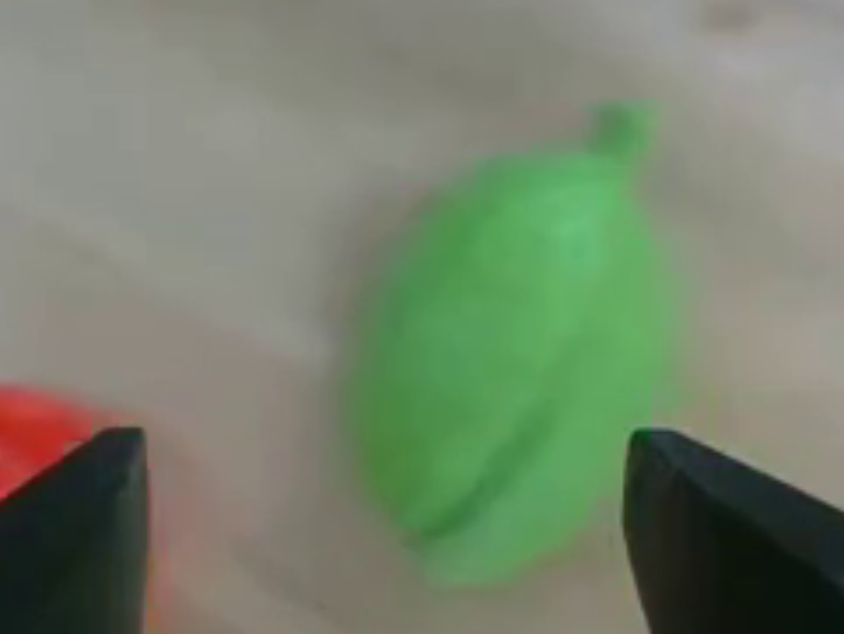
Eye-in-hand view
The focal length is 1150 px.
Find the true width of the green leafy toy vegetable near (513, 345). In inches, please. 2.0in
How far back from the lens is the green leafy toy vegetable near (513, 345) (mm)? 166mm
